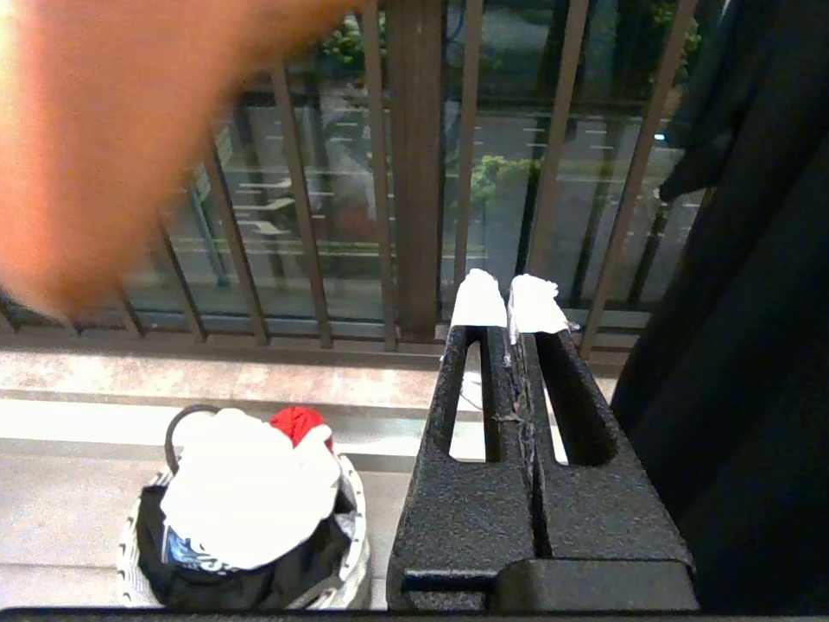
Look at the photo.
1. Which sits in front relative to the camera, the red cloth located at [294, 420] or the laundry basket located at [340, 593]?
The laundry basket.
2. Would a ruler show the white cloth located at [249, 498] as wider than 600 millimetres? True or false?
False.
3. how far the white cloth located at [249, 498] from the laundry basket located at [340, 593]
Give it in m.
0.187 metres.
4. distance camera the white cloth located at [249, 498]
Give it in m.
0.783 metres.
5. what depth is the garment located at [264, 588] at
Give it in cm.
80.3 centimetres.
